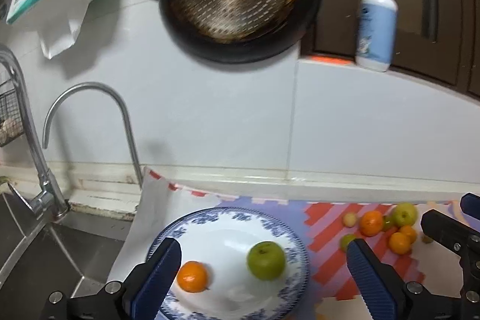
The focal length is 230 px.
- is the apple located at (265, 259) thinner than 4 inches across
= yes
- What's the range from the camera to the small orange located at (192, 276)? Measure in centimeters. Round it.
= 24
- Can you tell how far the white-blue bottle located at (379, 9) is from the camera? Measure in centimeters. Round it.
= 24
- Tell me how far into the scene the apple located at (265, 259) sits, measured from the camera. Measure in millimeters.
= 253
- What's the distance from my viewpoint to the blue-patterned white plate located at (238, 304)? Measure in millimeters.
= 238
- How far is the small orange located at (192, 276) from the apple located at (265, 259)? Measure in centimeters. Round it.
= 9
